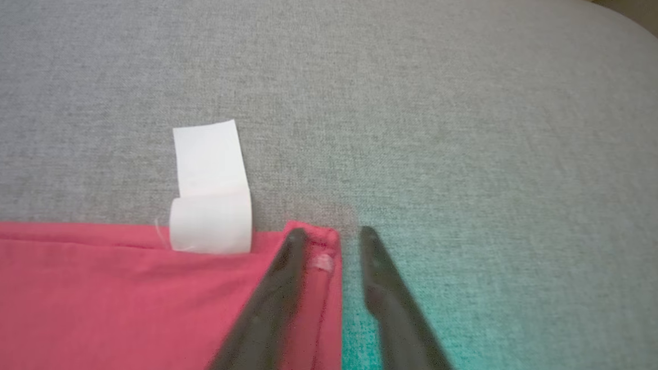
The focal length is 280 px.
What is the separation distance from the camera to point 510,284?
0.354 feet

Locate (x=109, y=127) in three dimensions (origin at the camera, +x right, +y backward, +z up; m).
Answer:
(-0.091, -0.115, 0.024)

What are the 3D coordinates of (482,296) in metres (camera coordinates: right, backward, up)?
(0.061, -0.105, -0.044)

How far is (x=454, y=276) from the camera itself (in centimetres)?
10.6

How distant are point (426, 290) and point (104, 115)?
0.492ft

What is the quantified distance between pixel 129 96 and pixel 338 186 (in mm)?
99

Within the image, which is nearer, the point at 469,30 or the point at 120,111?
the point at 120,111

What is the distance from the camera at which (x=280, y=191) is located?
0.364 ft

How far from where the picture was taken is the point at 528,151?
0.139m

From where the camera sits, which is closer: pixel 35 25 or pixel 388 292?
pixel 388 292

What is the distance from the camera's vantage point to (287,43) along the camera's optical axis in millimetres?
152

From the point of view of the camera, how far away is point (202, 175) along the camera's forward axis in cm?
10.9

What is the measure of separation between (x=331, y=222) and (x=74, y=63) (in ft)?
0.463

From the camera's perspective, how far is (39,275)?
0.084 metres

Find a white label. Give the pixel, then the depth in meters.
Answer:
(211,191), 0.106 meters

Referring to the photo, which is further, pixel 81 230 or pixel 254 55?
pixel 254 55

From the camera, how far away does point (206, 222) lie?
0.095m

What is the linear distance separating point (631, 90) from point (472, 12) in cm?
11.9
